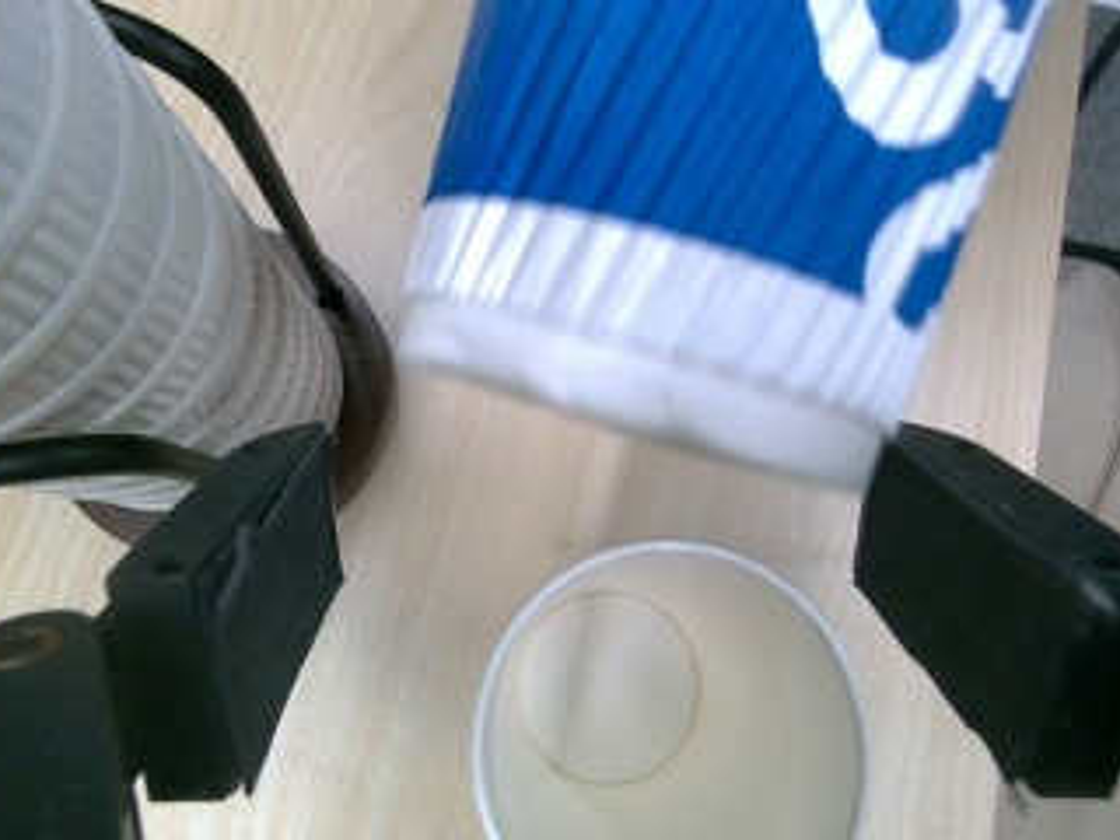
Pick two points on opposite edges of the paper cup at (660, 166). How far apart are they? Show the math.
Actual size ≈ 5.2 cm
Opposite edges: (452, 109), (958, 250)
Size in the image = √((958 − 452)² + (250 − 109)²) = 525 px
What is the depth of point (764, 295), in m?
0.068
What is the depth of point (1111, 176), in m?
1.037
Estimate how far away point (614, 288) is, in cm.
6.9
